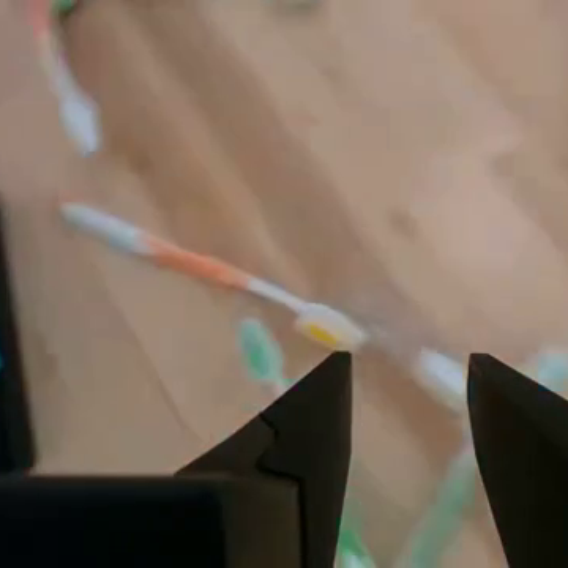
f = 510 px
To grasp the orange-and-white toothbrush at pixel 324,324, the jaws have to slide left.
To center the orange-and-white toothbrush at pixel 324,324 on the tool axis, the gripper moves 2.9 cm left and 5.1 cm down.
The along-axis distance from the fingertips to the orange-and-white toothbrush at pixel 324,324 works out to 13.4 cm.
